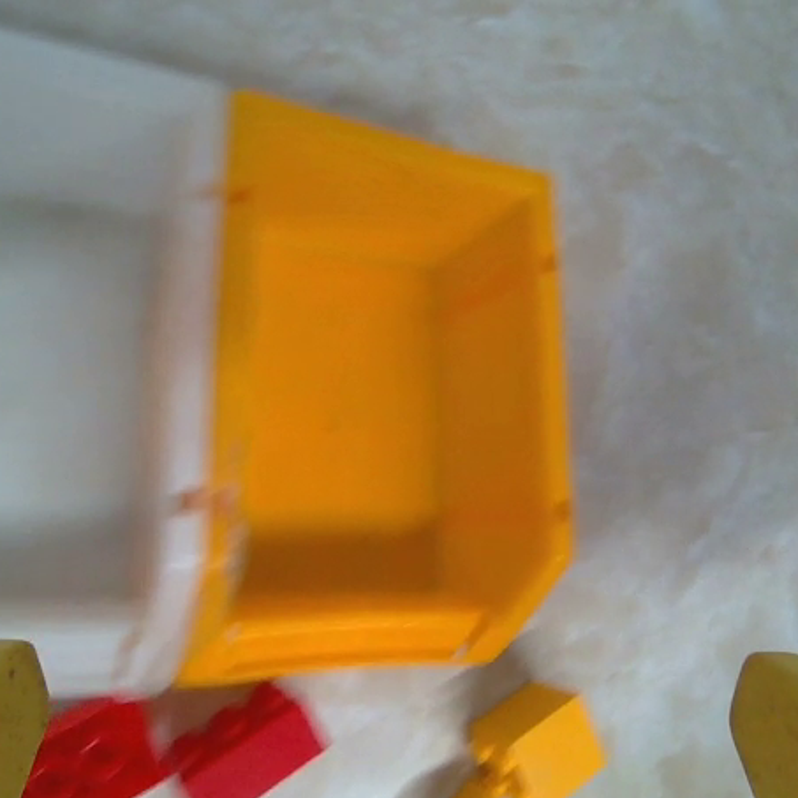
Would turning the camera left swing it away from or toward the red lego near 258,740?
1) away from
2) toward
2)
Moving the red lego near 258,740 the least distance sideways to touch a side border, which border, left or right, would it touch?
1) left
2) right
1)
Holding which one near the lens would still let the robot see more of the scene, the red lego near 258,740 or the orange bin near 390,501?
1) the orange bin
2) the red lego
2)
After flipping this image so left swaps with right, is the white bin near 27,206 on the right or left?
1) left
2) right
2)
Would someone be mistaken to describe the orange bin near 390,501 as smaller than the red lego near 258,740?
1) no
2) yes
2)
